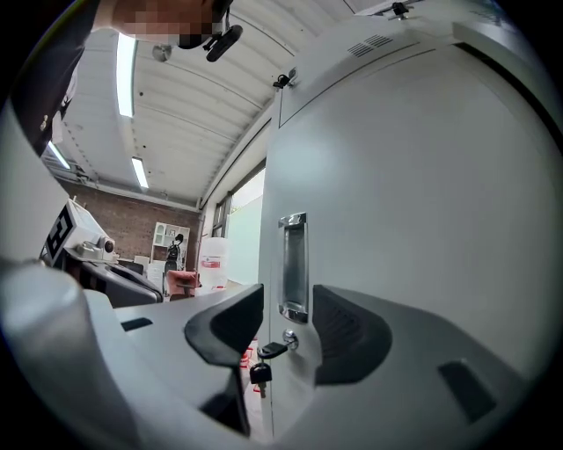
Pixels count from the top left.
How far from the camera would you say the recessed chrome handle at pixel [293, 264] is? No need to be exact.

13 centimeters.

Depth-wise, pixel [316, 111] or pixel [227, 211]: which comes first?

Pixel [316, 111].

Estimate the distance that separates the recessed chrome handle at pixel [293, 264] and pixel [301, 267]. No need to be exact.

1 centimeter.

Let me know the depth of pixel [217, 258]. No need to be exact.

107 centimeters.

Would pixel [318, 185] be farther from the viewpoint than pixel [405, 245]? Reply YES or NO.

YES.

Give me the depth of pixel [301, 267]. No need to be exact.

12 centimeters.

